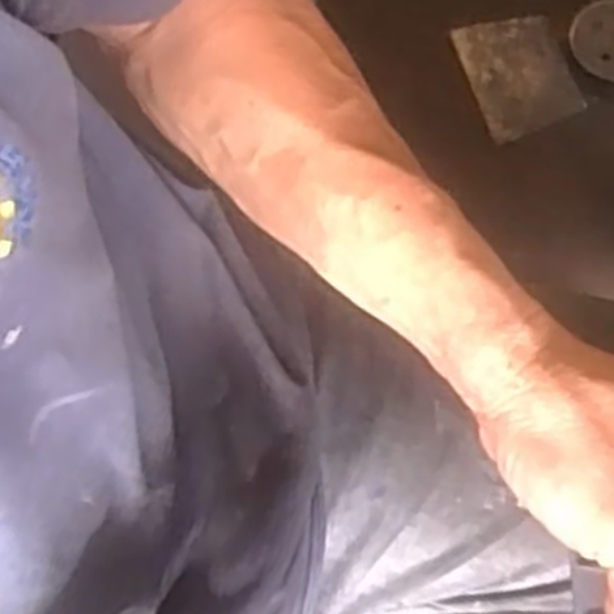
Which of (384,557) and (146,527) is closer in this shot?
(146,527)

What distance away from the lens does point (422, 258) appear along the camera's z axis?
1.088 feet

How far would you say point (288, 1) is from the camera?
0.373 meters

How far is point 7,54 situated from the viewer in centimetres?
25.3

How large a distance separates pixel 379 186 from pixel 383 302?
0.041 meters

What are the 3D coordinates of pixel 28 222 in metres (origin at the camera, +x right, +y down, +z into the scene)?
(-0.073, -0.024, 0.279)

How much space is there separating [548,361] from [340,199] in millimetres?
94

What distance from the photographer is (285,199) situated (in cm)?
36.8

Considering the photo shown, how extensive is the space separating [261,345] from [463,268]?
5.56 inches

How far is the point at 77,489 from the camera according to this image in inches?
14.83

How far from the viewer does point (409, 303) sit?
0.340 metres

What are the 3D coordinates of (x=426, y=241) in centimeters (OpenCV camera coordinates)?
(4.0, -2.2, 33.1)

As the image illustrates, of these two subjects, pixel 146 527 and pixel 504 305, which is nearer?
pixel 504 305

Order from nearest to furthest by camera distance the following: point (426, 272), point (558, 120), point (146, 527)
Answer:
1. point (426, 272)
2. point (146, 527)
3. point (558, 120)

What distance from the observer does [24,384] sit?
1.080 ft

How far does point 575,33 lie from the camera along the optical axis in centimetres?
81.7

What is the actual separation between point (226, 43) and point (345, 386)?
183 millimetres

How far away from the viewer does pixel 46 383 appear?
13.37 inches

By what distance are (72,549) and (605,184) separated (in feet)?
1.788

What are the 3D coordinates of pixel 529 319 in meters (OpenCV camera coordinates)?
(0.071, 0.004, 0.314)

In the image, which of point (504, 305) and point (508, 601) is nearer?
point (504, 305)

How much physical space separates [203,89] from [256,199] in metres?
0.046

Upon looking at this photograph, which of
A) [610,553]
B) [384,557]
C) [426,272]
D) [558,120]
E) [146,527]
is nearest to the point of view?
[610,553]
